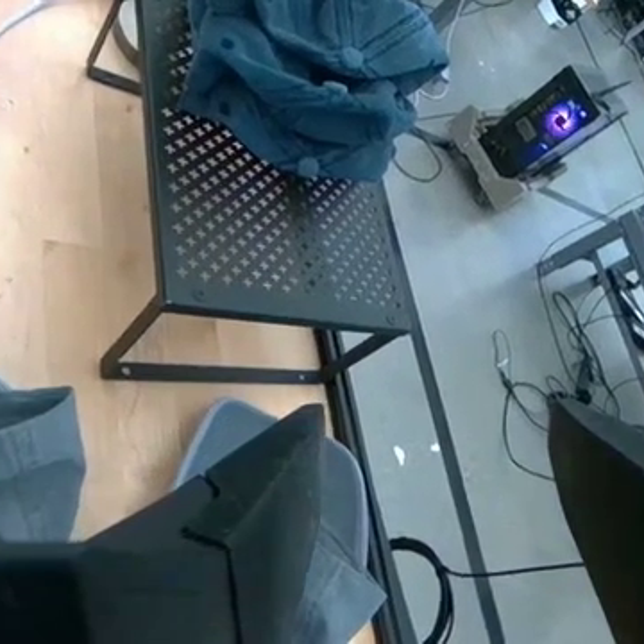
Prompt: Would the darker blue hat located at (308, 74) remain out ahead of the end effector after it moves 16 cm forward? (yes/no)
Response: Yes.

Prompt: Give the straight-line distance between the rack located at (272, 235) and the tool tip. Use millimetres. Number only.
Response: 350

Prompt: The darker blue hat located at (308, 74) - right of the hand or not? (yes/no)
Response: No.

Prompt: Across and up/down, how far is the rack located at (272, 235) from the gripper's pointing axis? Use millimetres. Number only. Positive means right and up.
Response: (-93, -34)

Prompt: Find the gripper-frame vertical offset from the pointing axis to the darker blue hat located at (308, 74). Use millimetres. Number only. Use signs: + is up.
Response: 78

